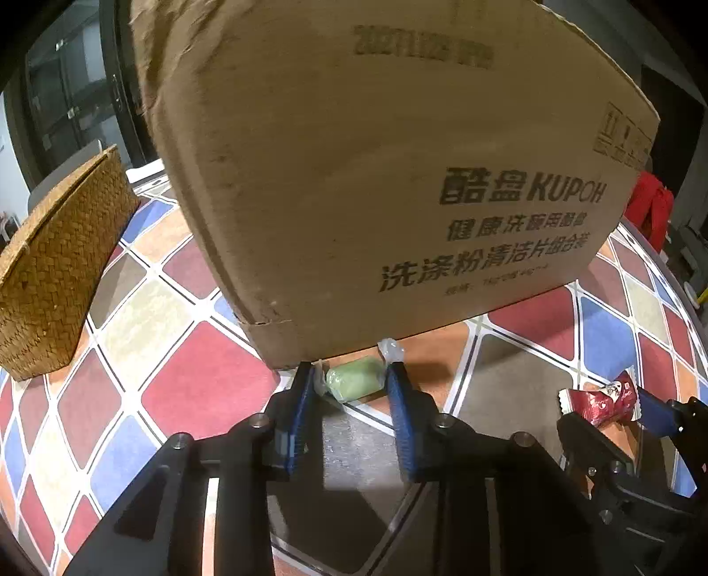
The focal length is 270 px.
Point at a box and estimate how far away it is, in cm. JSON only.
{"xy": [377, 169], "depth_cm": 5.7}
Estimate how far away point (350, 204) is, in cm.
6.3
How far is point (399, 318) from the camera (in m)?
0.114
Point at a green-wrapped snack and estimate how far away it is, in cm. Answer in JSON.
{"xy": [357, 379], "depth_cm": 11.4}
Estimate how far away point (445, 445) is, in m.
0.069
